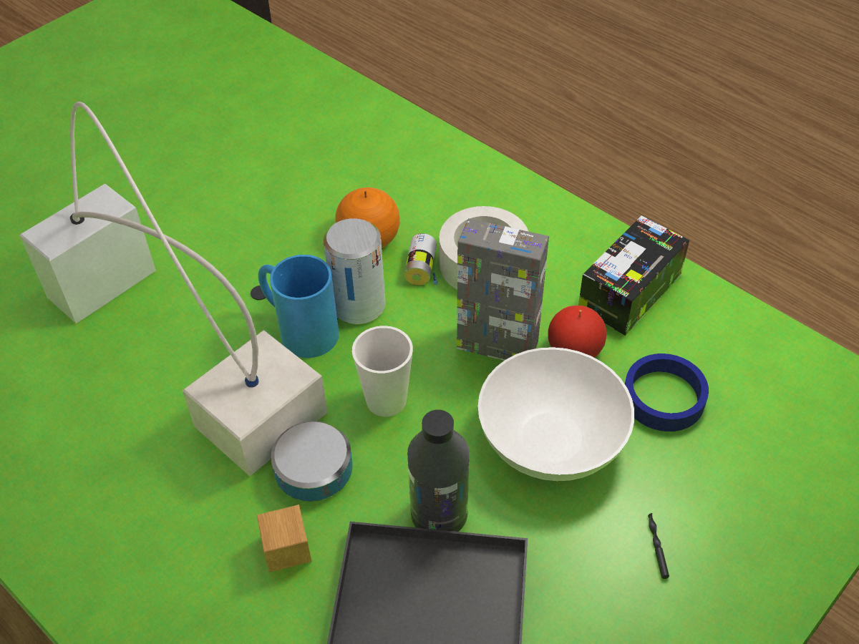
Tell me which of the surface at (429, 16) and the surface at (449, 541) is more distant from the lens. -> My answer is the surface at (429, 16).
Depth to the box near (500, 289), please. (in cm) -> 112.2 cm, roughly.
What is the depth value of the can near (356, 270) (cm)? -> The camera is 117.5 cm from the can near (356, 270).
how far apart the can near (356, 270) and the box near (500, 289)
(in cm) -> Best guess: 17.1 cm.
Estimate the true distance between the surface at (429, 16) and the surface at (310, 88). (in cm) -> Straight line: 139.1 cm.
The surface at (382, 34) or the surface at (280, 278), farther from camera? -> I'd go with the surface at (382, 34).
